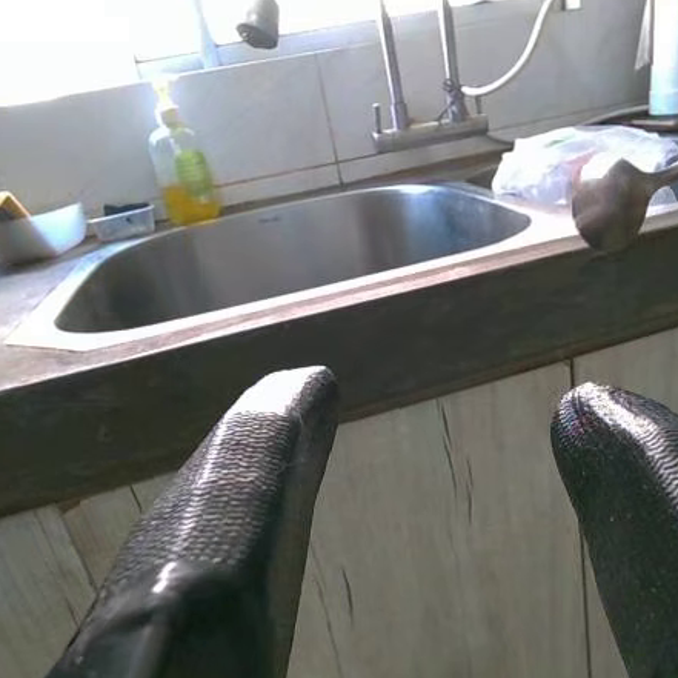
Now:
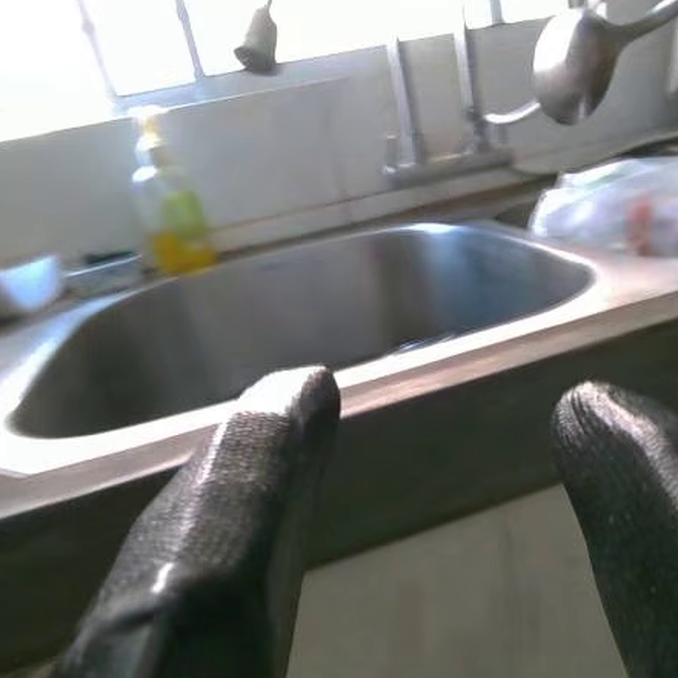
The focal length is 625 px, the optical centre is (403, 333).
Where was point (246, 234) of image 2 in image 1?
[248, 190]
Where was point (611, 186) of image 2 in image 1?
[554, 151]
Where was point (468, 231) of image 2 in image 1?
[441, 190]
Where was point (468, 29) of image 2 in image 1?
[448, 8]
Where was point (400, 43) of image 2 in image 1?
[388, 19]
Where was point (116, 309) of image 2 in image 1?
[133, 251]
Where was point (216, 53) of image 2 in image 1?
[222, 24]
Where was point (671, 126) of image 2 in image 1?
[635, 101]
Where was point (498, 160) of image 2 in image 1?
[474, 128]
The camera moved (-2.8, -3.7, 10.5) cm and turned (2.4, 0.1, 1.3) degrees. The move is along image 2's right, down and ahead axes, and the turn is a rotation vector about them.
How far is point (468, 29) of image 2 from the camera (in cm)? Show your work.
Same point in image 1: (448, 8)
Lens distortion: small
Corrected for the turn = (448, 8) rotated by (-2.4, -0.1, -1.3) degrees = (439, 40)
Disparity in x = 439 - 468 = -29 px
Pixels from centre = 439 - 403 = 36 px
Depth = (focal length * move right - pixels from centre * move ahead) / disparity = (625 * (-2.8) - 36 * 10.5) / (-29) = (-1750 - 378) / (-29) = -2128 / (-29) = 73.4 cm
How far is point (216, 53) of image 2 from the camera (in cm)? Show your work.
Same point in image 1: (222, 24)
Lens distortion: small
Corrected for the turn = (222, 24) rotated by (-2.4, -0.1, -1.3) degrees = (218, 60)
Disparity in y = 60 - 53 = 7 px, too small to triangulate
Depth by eye: about 82.3 cm
